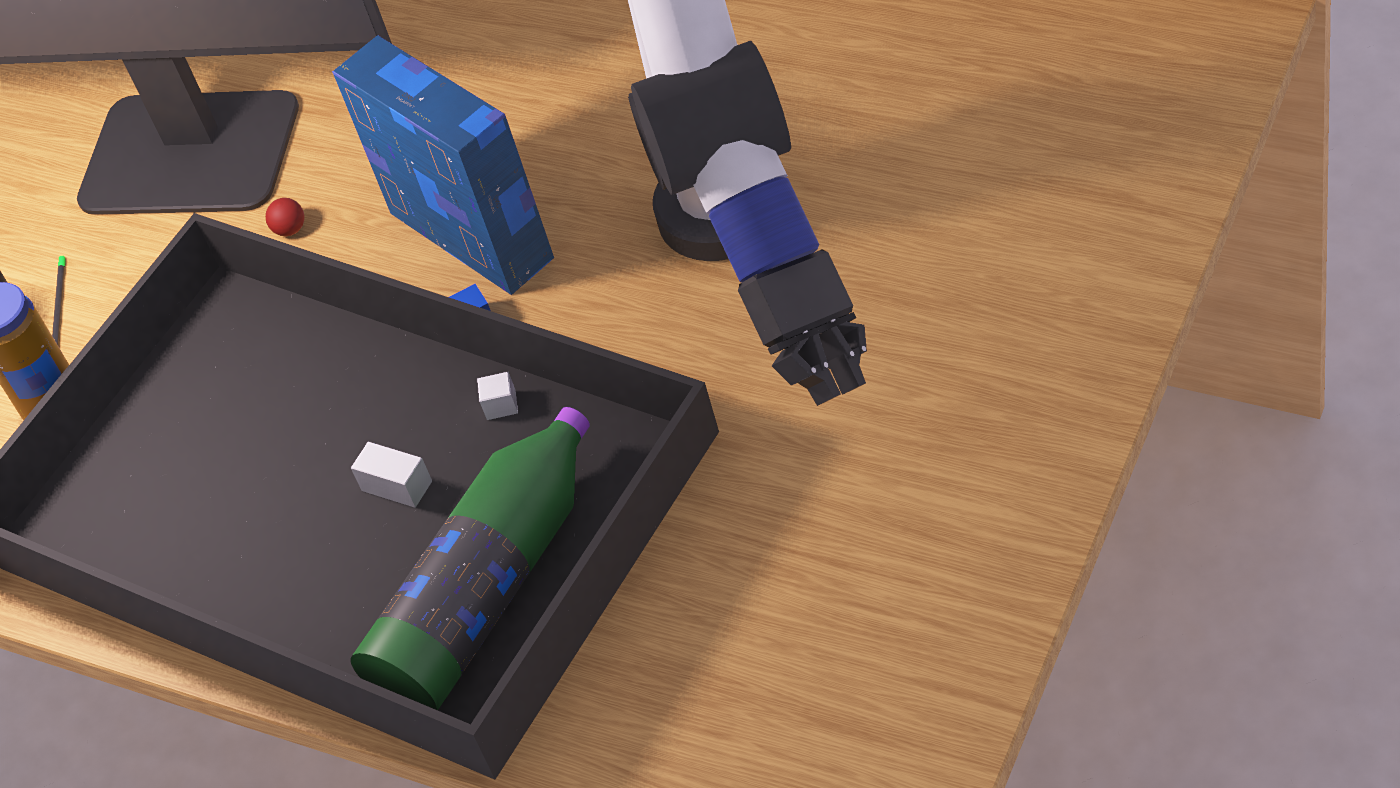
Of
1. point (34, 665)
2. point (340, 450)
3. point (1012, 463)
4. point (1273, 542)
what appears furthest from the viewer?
point (34, 665)

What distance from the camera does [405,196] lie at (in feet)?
8.355

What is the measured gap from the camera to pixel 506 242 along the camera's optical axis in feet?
8.105

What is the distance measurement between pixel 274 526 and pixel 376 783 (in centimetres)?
72.3

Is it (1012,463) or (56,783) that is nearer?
(1012,463)

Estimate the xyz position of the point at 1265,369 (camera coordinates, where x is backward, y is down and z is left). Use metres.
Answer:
(-3.069, -0.030, -0.683)

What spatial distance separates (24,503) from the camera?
2453mm

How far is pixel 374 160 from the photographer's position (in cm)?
254.2

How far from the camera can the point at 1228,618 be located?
2952 mm

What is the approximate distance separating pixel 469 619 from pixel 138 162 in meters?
0.792

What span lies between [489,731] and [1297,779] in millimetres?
1082

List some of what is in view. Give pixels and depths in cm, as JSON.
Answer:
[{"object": "pen", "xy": [58, 298], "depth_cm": 261.9}, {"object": "box", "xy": [391, 474], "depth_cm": 235.0}]

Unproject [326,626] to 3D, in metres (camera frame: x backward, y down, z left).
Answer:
(-2.303, 0.211, 0.338)

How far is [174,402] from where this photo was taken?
8.222 ft

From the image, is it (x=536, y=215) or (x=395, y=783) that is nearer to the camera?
(x=536, y=215)

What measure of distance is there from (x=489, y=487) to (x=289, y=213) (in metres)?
0.490

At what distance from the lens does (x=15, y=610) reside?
2.384 meters

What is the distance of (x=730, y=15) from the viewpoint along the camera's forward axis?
106.63 inches
